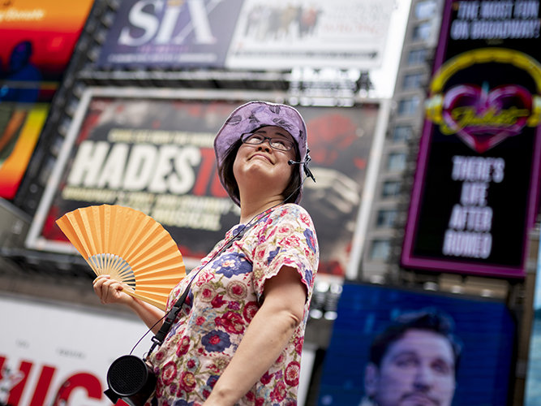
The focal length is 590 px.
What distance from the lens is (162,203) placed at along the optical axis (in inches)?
578

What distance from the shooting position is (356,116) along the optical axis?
14772 millimetres

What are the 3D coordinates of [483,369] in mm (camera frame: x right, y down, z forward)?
(3412, 2678, 9659)

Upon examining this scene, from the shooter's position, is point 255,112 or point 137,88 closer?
point 255,112

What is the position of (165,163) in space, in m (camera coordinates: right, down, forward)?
(-2.72, -1.01, 15.26)

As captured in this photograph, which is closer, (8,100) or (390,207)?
(8,100)

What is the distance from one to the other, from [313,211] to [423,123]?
3.04m

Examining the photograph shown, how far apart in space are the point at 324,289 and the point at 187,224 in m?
3.76

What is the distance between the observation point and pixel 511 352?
10.3 m

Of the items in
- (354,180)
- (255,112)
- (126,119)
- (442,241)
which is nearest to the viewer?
(255,112)

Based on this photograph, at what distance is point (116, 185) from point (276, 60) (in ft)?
17.4

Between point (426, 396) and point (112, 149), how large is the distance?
34.1 ft

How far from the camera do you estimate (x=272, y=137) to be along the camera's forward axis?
1.99 metres

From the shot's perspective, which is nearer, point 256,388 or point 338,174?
point 256,388

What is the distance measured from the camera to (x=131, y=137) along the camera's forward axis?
16.0 m

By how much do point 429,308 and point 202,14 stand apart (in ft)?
36.3

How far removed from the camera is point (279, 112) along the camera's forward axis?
2.00 m

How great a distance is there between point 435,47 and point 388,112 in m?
1.94

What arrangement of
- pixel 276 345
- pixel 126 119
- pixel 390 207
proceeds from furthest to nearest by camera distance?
pixel 390 207 > pixel 126 119 > pixel 276 345

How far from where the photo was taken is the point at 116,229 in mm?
2212

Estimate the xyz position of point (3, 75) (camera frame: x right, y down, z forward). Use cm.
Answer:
(-815, -390, 1792)

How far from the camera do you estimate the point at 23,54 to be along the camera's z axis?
18.0 meters

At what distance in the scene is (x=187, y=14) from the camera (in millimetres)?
17280
